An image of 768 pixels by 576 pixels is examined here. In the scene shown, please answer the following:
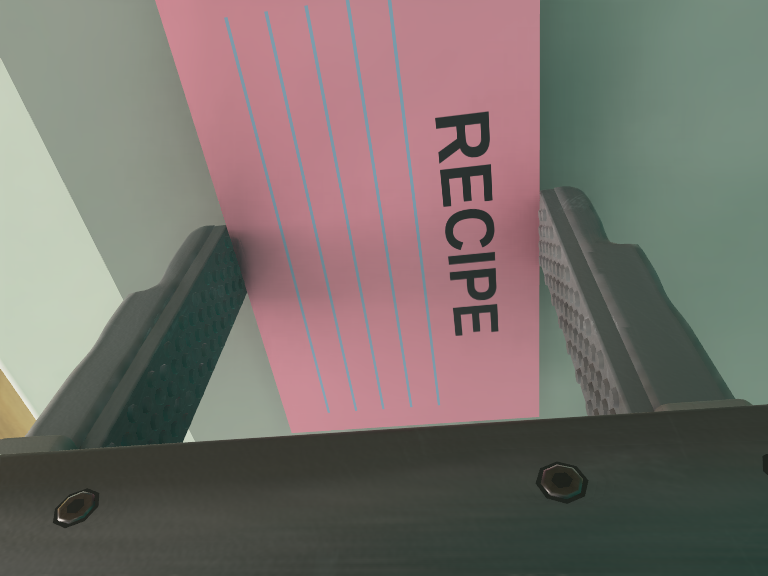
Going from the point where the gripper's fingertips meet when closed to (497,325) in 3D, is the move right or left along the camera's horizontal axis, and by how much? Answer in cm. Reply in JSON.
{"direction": "right", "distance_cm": 3.0}

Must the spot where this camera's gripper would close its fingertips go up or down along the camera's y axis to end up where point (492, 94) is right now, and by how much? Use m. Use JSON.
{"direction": "up", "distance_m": 0.030}

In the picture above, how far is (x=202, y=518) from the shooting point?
0.198 ft

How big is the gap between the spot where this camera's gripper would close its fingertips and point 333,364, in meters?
0.042

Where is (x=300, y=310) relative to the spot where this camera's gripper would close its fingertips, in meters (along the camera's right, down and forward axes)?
(-0.023, 0.018, 0.010)

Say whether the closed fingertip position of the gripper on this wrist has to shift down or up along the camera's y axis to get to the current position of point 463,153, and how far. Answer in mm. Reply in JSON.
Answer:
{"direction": "up", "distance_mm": 19}

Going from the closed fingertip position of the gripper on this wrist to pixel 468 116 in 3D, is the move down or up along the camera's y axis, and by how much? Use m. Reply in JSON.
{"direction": "up", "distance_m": 0.026}

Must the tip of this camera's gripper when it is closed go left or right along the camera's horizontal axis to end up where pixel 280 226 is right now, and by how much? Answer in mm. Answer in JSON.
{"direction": "left", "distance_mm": 26}

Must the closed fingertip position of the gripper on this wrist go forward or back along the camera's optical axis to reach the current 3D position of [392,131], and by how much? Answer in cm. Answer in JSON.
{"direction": "back", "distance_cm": 1.9}

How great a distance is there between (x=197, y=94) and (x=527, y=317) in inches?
3.84

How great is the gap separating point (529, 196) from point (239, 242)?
7.2 cm

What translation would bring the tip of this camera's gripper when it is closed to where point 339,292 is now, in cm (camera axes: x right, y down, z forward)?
(-1.2, 1.3, 0.6)

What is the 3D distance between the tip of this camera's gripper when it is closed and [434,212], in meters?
0.016

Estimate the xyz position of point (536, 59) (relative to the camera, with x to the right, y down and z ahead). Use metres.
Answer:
(0.031, -0.047, 0.124)

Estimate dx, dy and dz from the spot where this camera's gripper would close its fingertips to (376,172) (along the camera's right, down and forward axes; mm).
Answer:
(-2, -15, -13)

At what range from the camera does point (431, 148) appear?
0.444 ft

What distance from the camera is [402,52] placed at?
0.408 ft

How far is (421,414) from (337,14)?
0.113m

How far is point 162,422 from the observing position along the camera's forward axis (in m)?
0.110

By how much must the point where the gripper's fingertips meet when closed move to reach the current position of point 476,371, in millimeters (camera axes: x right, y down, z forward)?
(26, 35, 19)
